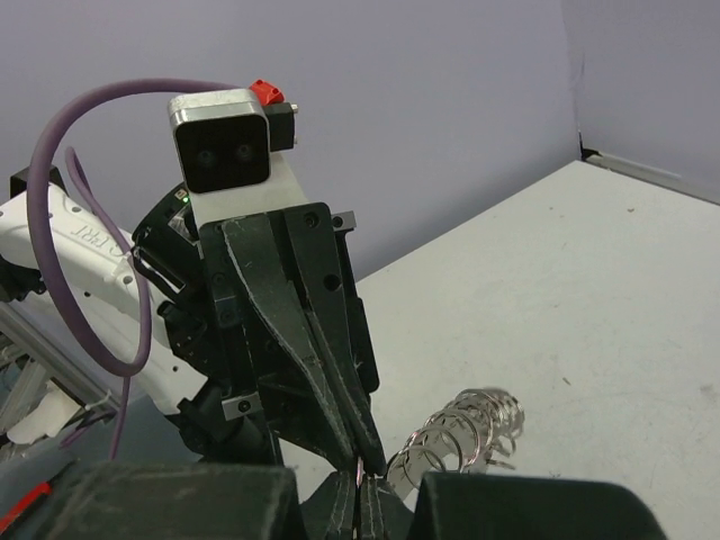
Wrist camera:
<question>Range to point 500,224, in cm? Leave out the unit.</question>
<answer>74.8</answer>
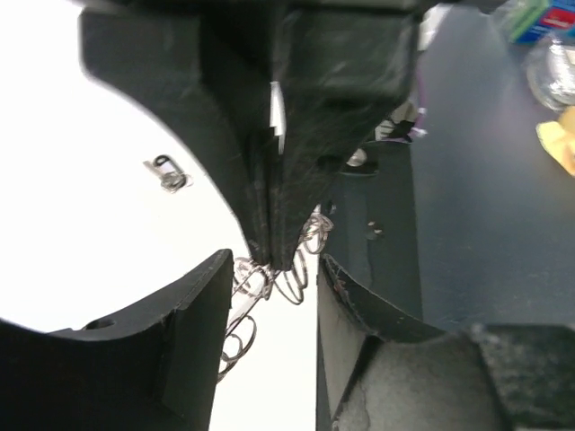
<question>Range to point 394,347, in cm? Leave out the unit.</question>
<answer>4.3</answer>
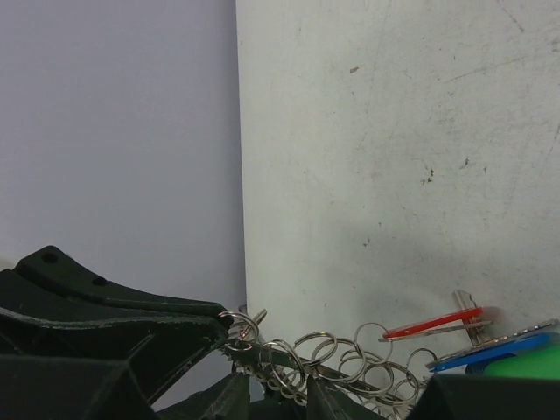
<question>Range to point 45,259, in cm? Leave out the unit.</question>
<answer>16.9</answer>
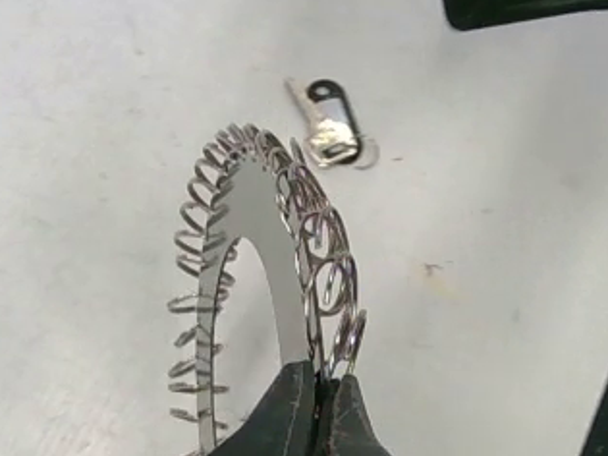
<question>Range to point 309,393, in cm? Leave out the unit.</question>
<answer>12.5</answer>
